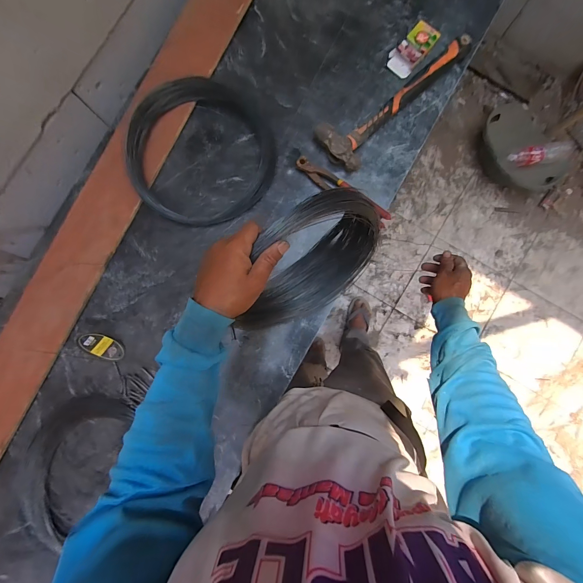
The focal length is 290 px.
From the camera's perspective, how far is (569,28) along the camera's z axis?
1149 millimetres

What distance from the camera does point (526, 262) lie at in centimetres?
135.5

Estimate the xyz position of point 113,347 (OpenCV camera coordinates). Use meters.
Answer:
(-0.360, 0.114, 0.593)

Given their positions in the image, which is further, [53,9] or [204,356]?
[53,9]

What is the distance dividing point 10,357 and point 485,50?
2067 millimetres

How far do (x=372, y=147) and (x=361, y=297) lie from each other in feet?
2.637

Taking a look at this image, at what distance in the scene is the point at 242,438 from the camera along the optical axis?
584 mm

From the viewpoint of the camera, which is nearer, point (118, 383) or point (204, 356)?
point (204, 356)

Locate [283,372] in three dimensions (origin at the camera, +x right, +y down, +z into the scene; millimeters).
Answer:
(-16, 163, 595)

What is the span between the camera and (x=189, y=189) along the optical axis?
0.627 m

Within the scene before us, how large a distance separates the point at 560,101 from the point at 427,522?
1.799m

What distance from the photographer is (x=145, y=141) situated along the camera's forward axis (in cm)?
60.3

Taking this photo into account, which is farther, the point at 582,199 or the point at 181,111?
the point at 582,199

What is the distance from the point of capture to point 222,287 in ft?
1.032

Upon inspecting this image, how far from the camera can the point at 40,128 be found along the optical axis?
2.049 ft

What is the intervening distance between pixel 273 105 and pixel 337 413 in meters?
0.626

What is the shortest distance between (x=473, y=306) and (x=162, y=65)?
55.64 inches

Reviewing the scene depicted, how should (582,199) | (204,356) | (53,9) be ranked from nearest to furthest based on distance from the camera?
(204,356), (53,9), (582,199)

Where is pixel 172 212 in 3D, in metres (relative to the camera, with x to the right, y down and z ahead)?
(-0.248, -0.164, 0.611)

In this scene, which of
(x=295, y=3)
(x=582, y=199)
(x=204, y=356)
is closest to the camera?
(x=204, y=356)

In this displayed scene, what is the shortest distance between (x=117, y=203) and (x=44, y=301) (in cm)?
25.1

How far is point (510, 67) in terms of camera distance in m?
1.340

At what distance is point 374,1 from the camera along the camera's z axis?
63.0 centimetres
